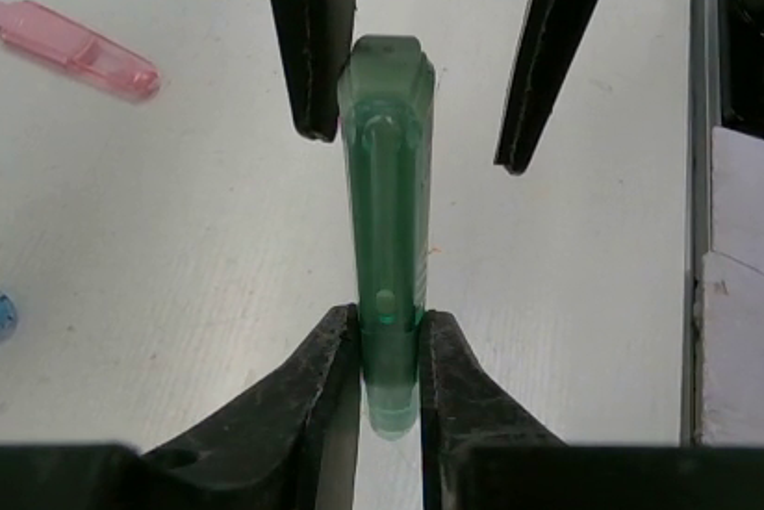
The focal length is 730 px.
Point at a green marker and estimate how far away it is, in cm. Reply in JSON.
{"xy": [386, 82], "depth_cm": 10.5}
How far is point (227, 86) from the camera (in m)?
0.398
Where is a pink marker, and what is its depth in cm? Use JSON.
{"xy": [32, 26], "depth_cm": 37.8}
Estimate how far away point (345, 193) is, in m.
0.382
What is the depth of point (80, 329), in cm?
32.5
